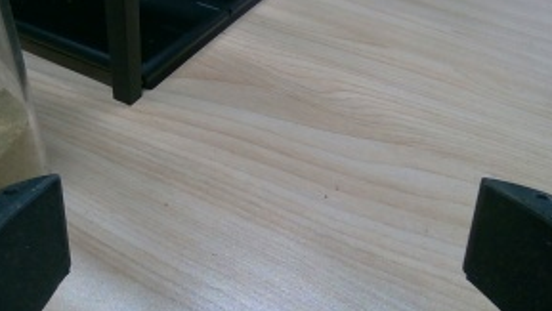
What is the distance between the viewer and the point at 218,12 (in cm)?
17.1

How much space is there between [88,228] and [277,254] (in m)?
0.045

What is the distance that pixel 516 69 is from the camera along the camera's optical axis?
20.4cm

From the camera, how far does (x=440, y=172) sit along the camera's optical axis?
0.136 meters

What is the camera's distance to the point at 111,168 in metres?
0.108

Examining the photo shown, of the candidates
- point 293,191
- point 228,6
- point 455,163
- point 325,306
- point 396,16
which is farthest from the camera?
point 396,16

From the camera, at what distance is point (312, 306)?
0.301 ft

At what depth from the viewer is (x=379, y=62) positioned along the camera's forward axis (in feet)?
0.600

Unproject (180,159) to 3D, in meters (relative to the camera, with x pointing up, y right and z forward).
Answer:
(-0.001, -0.027, 0.116)

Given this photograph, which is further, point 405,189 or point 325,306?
point 405,189

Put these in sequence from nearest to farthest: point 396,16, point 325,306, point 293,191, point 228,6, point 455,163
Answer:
point 325,306
point 293,191
point 455,163
point 228,6
point 396,16

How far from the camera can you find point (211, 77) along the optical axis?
0.489 feet

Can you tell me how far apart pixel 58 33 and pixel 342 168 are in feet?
0.344

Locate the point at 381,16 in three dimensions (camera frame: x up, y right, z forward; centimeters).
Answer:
(7.2, 5.3, 22.1)

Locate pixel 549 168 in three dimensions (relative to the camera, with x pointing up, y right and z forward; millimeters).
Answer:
(-5, 91, 151)

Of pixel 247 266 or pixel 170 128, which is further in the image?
pixel 170 128

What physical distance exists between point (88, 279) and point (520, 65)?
209 millimetres

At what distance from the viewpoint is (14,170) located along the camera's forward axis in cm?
7.5

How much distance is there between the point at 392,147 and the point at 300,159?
34 millimetres

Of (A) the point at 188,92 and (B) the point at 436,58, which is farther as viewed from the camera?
(B) the point at 436,58

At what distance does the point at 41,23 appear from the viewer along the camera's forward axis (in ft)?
0.450

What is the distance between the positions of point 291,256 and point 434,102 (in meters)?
0.099

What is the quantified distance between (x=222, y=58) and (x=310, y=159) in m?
0.060
